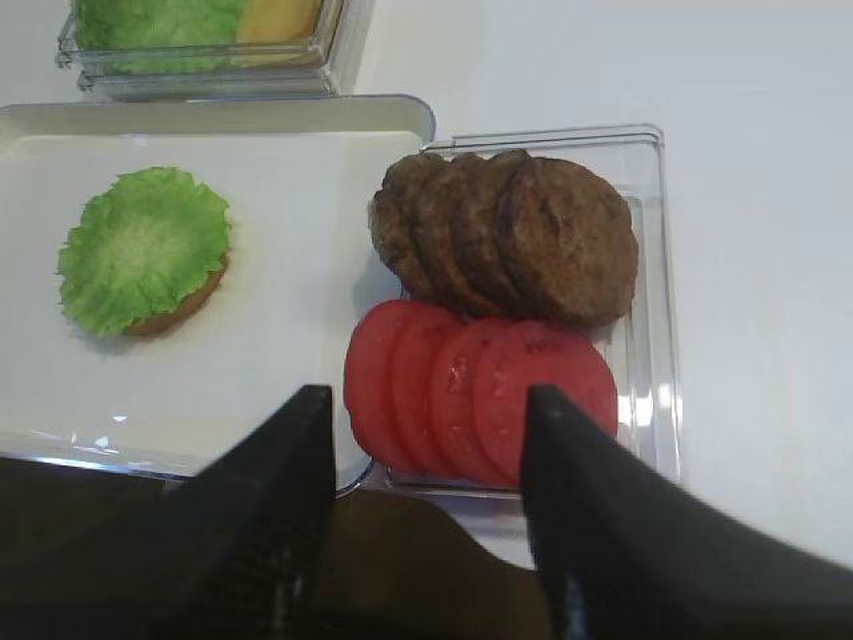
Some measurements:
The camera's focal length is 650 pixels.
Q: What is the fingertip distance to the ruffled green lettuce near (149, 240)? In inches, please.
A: 13.8
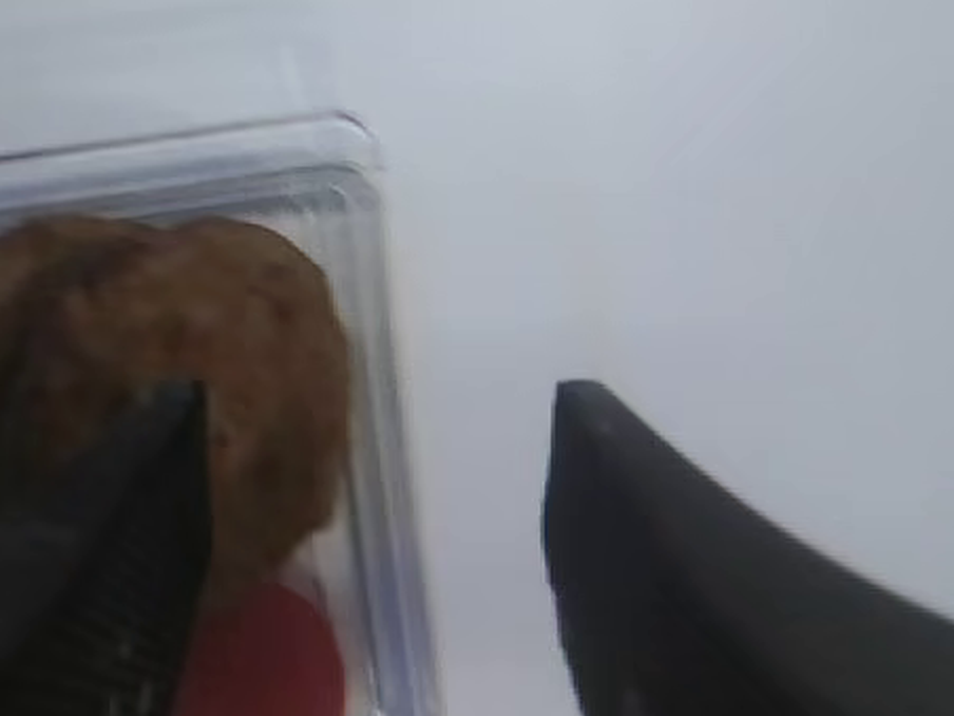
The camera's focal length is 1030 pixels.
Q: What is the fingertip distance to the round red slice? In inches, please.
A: 6.4
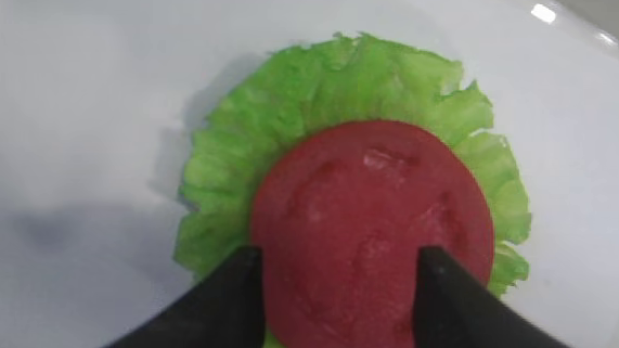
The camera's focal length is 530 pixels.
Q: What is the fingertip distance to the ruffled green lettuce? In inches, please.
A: 2.9
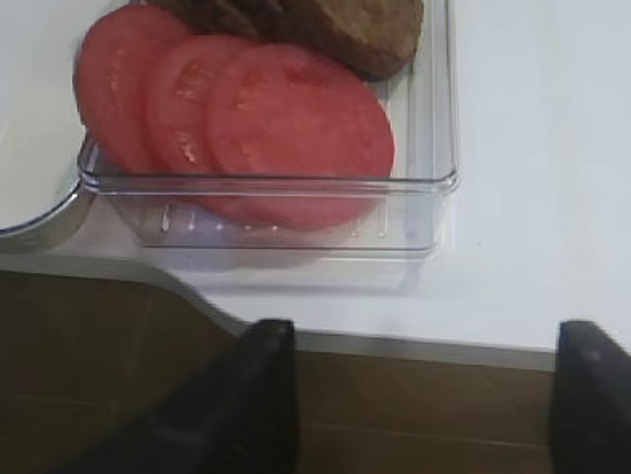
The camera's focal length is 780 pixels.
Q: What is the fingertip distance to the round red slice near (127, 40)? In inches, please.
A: 8.8
